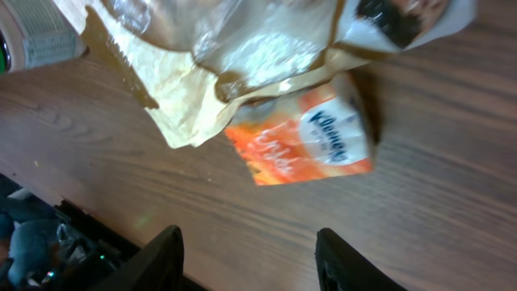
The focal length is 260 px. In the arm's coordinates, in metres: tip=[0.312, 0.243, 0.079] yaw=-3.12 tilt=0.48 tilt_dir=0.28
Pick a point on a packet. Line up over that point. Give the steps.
Packet: pixel (299, 136)
Going straight down, the gripper lands at: (304, 161)
Gap right in the image ≈ -0.004 m
Gap up in the image ≈ 0.014 m
Image right, in the arm's axes = (cos(yaw), sin(yaw)) = (cos(-3.12), sin(-3.12)) = (-1.000, -0.022)
Image up, in the arm's axes = (-sin(yaw), cos(yaw)) = (0.022, -1.000)
Move = gap right × image right + gap up × image up = -0.004 × (-1.000, -0.022) + 0.014 × (0.022, -1.000) = (0.004, -0.014) m
Target = tip + move = (0.312, 0.243) + (0.004, -0.014) = (0.316, 0.229) m
Length of the move = √(0.004² + (-0.014)²) = 0.015 m
Already lined up (within 0.02 m)? 0.015 < 0.02, so yes
